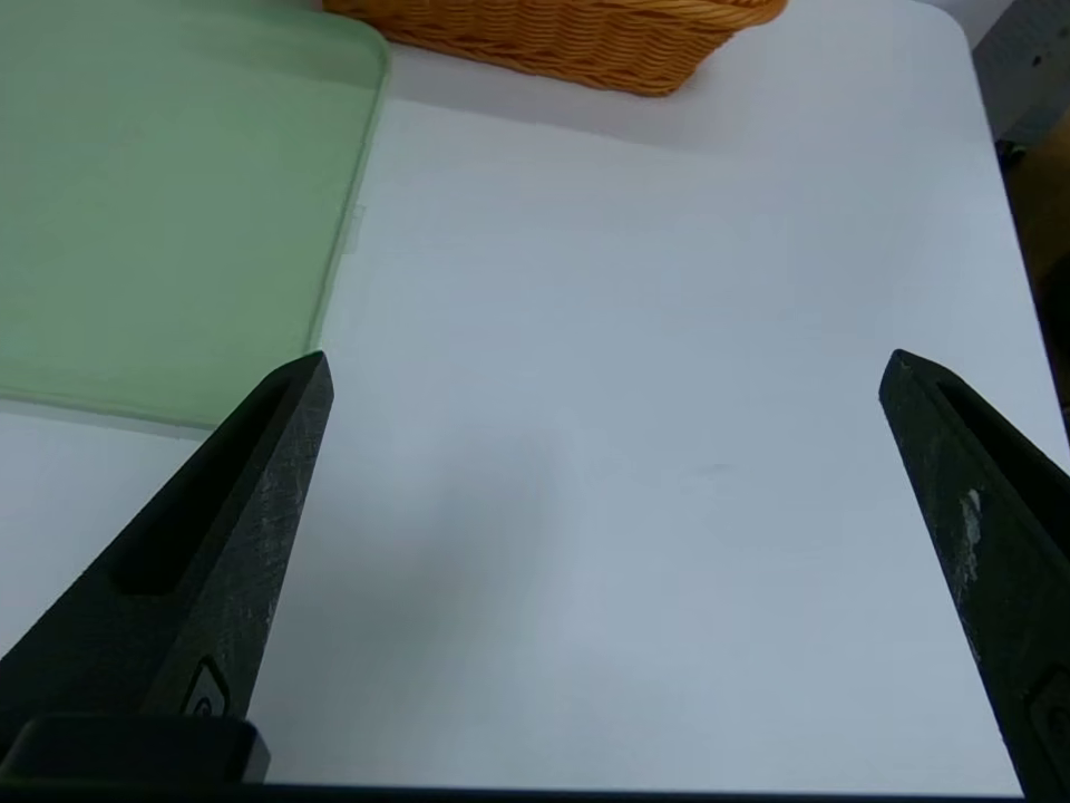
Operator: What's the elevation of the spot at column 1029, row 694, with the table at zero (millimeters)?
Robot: It's 236 millimetres up.
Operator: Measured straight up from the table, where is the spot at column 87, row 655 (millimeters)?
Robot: It's 238 millimetres up.
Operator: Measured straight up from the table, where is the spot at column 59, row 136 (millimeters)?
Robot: It's 0 millimetres up.
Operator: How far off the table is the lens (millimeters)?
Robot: It's 312 millimetres up.
